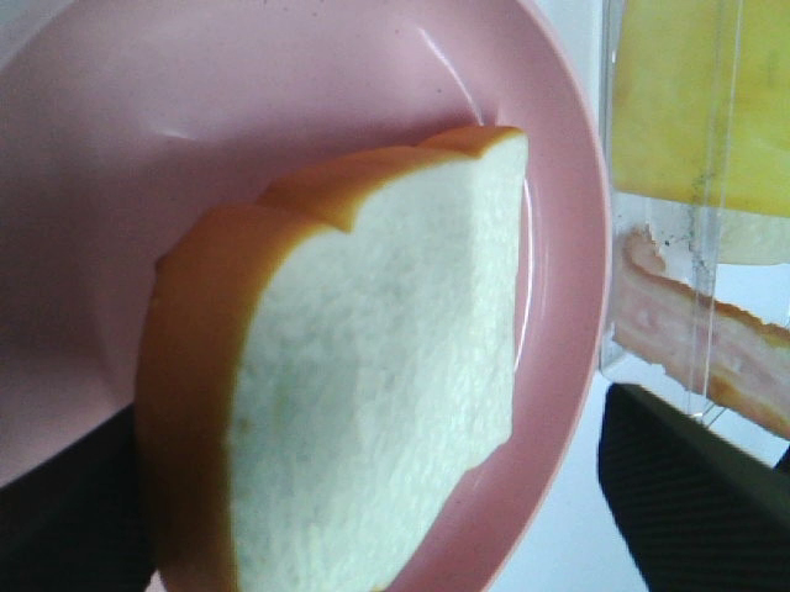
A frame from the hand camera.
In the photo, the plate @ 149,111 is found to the left of the gripper.
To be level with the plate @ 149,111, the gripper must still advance 29 mm.
